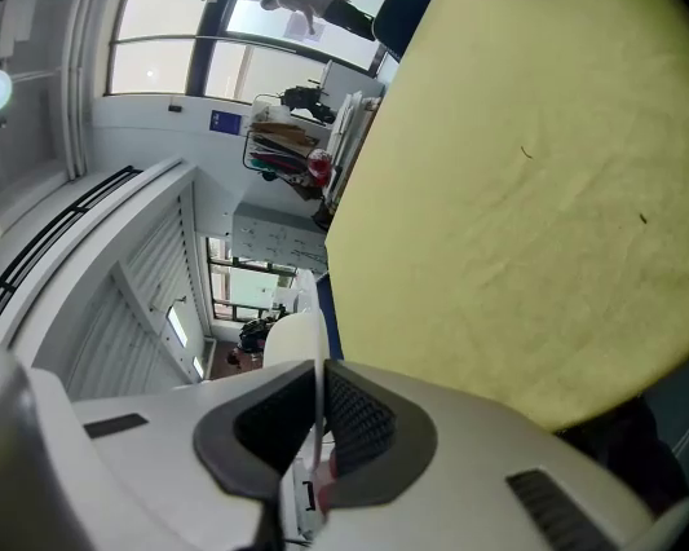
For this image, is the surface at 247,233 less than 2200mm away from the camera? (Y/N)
N.
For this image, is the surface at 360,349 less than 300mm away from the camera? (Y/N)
N.
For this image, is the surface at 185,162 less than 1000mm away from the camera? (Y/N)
N.
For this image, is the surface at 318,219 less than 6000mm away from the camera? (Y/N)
Y.
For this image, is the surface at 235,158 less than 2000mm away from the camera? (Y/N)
N.
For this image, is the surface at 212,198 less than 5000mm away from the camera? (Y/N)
Y.
